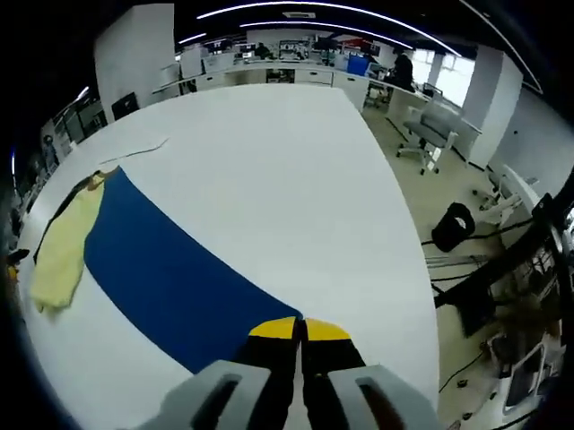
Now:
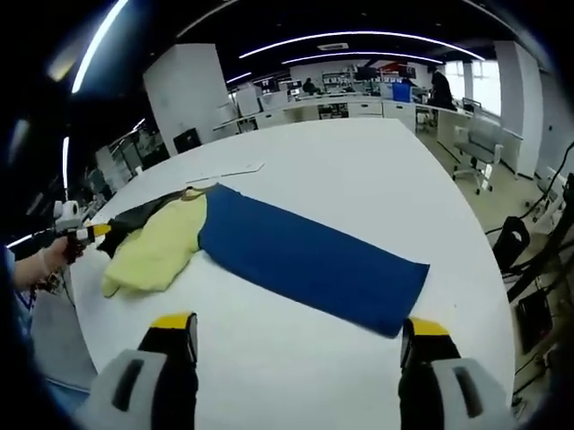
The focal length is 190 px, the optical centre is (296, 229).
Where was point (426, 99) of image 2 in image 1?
[383, 76]
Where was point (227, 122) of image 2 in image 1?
[166, 85]
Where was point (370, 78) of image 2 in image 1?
[329, 49]
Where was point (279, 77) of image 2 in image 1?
[234, 40]
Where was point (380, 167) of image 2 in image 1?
[293, 144]
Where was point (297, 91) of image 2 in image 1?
[249, 55]
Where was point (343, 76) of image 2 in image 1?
[301, 44]
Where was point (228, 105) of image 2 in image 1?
[171, 67]
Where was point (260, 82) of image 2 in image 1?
[212, 44]
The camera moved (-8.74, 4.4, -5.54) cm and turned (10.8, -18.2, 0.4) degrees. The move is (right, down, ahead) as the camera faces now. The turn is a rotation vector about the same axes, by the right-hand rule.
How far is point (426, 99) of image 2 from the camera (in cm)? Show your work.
Same point in image 1: (383, 76)
Lens distortion: too large to triangulate
Depth by eye ≈ 141.0 cm
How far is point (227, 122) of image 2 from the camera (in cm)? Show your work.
Same point in image 1: (166, 85)
Lens distortion: too large to triangulate
Depth by eye ≈ 221.0 cm
